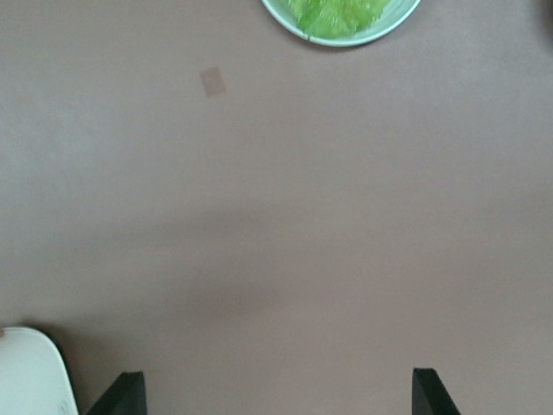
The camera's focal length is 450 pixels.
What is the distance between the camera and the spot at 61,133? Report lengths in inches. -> 21.8 in.
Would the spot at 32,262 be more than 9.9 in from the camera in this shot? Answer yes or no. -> Yes.
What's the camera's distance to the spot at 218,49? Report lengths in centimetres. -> 51.8 cm.
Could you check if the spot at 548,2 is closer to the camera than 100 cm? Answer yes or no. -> Yes.
